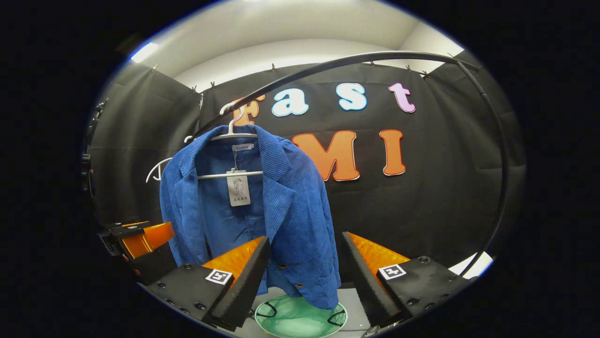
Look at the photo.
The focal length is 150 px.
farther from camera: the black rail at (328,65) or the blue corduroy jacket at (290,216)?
The blue corduroy jacket, I'd say.
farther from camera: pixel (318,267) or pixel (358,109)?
Pixel (358,109), I'd say.
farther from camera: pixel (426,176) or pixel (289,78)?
Pixel (426,176), I'd say.
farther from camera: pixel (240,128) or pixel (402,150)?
Pixel (402,150), I'd say.
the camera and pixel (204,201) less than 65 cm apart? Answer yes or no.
yes
